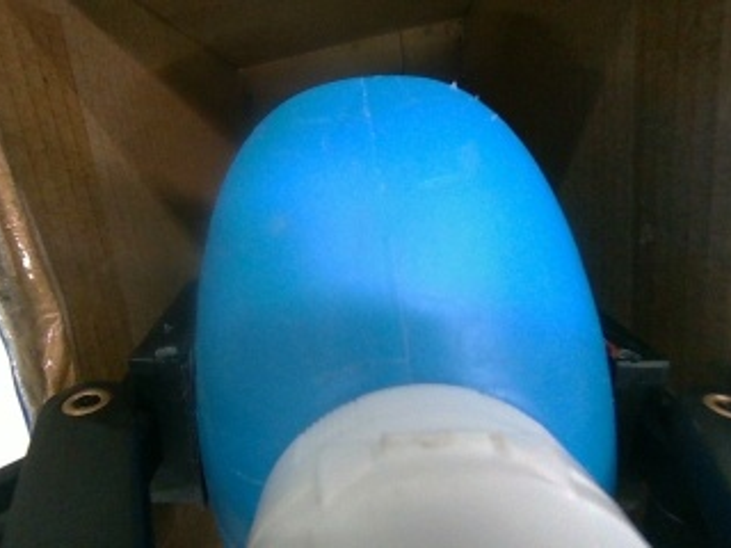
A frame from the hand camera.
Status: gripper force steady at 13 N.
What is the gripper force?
13 N
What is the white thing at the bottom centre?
A bottle cap
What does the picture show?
A blue plastic bottle with a white cap is between black gripper fingers, with brown cardboard around it.
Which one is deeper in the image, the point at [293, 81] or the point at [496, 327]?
The point at [293, 81].
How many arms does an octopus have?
Eight arms
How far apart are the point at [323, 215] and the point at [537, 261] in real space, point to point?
3.2 cm.
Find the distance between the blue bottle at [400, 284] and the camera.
6.7 cm.
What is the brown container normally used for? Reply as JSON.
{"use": "storing or shipping items"}
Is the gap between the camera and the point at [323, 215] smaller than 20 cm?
Yep.
